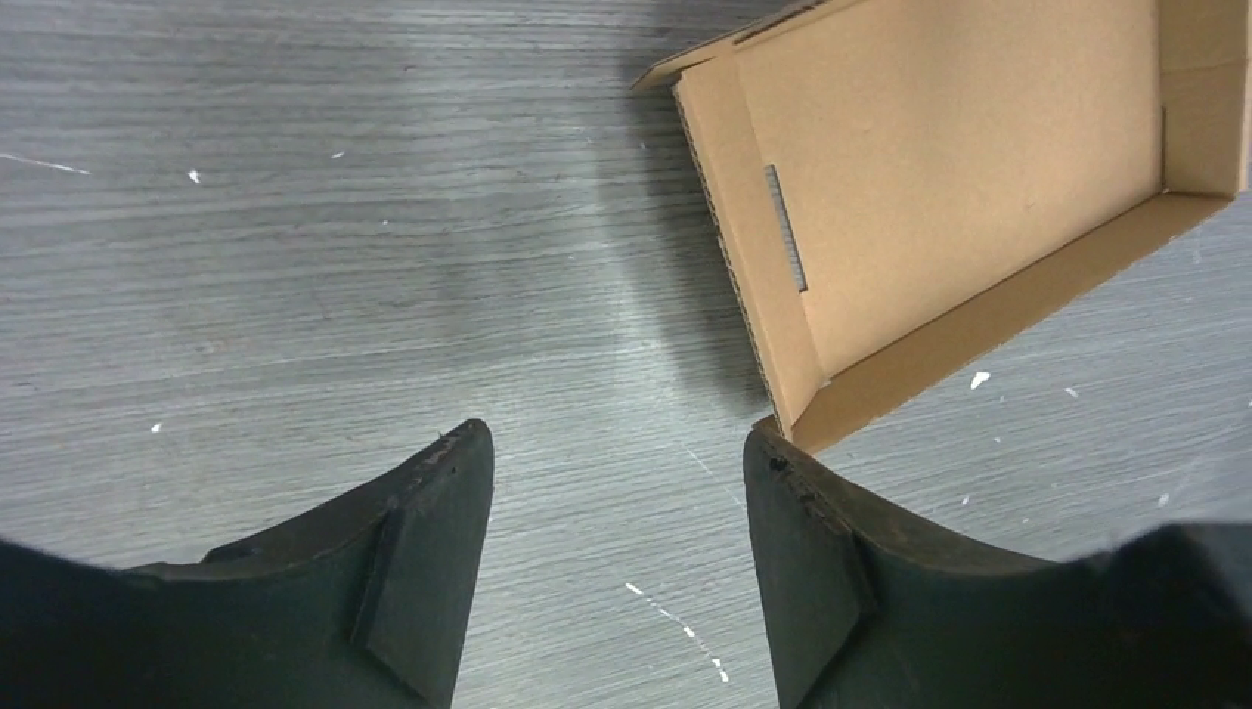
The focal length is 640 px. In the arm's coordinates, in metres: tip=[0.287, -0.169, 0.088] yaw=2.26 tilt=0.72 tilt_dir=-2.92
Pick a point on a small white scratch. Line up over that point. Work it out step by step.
Small white scratch: at (84, 173)
Where the gripper would land: (538, 361)
Offset right in the picture ≈ -0.117 m
Offset up in the picture ≈ 0.061 m
Picture right, in the arm's axes = (cos(yaw), sin(yaw)) = (cos(2.26), sin(2.26)) = (-0.636, 0.772)
Picture up, in the arm's axes = (-sin(yaw), cos(yaw)) = (-0.772, -0.636)
Move = offset right * picture right + offset up * picture up = -0.117 * (-0.636, 0.772) + 0.061 * (-0.772, -0.636) = (0.027, -0.129) m
Goal = tip + move = (0.287, -0.169) + (0.027, -0.129) = (0.314, -0.298) m
Length of the move = sqrt(0.027^2 + (-0.129)^2) = 0.132 m
Lined up before the move (within 0.02 m)? 0.132 >= 0.02, so no
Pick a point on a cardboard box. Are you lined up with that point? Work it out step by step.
Cardboard box: at (958, 151)
Where the gripper would land: (538, 361)
Offset right in the picture ≈ 0.170 m
Offset up in the picture ≈ 0.073 m
Picture right, in the arm's axes = (cos(yaw), sin(yaw)) = (cos(2.26), sin(2.26)) = (-0.636, 0.772)
Picture up, in the arm's axes = (-sin(yaw), cos(yaw)) = (-0.772, -0.636)
Move = offset right * picture right + offset up * picture up = 0.170 * (-0.636, 0.772) + 0.073 * (-0.772, -0.636) = (-0.164, 0.085) m
Goal = tip + move = (0.287, -0.169) + (-0.164, 0.085) = (0.123, -0.084) m
Length of the move = sqrt((-0.164)^2 + 0.085^2) = 0.185 m
Lined up (within 0.02 m)? 0.185 >= 0.02, so no
